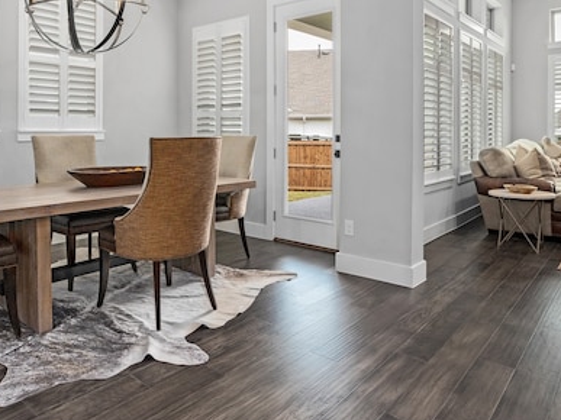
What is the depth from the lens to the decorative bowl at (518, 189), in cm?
452.3
